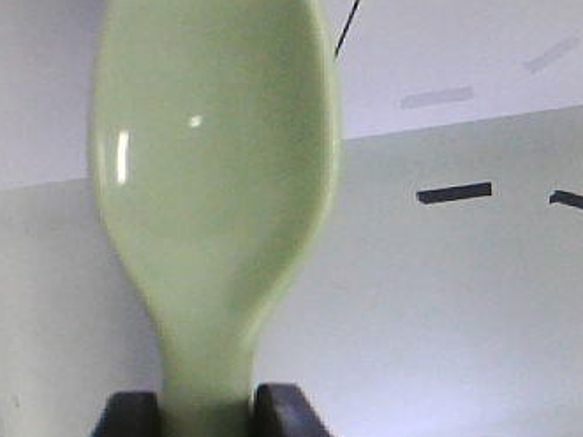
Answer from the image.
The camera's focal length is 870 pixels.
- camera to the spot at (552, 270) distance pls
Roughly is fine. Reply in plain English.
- The estimated depth of the spot at (552, 270) from the camera is 130 centimetres.
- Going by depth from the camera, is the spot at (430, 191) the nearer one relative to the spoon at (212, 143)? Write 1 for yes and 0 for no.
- 0
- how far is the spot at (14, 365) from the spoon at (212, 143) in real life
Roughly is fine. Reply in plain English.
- The spoon at (212, 143) and the spot at (14, 365) sit about 110 centimetres from each other.
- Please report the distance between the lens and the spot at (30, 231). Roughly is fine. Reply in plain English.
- Along the camera's viewing axis, the spot at (30, 231) is 119 centimetres out.
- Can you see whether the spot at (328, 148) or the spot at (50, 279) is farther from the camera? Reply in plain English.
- Measured from the camera, the farther of the spot at (328, 148) and the spot at (50, 279) is the spot at (50, 279).
